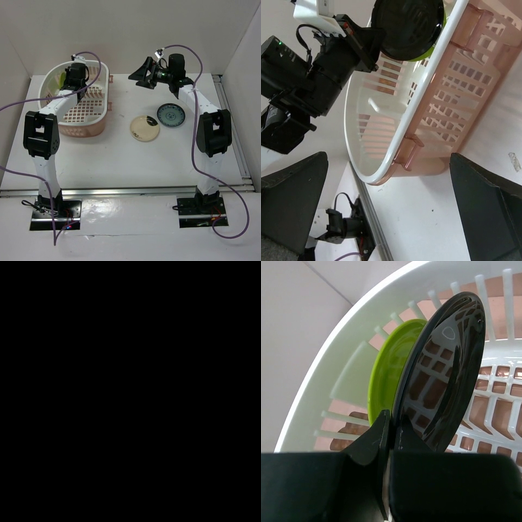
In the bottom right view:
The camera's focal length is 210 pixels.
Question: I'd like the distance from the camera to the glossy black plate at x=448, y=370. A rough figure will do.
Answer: 17 cm

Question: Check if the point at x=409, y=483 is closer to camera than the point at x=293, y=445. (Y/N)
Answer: Y

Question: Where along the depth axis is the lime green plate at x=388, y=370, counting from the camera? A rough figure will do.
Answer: 20 cm

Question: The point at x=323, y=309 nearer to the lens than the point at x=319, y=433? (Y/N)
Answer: N

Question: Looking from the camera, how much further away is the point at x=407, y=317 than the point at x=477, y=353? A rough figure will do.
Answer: 3 cm

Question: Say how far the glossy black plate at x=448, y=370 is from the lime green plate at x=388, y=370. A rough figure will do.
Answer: 6 cm

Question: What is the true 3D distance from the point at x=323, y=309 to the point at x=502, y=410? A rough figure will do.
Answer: 38 cm

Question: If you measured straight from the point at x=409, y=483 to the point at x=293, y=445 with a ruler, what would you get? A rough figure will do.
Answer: 21 cm

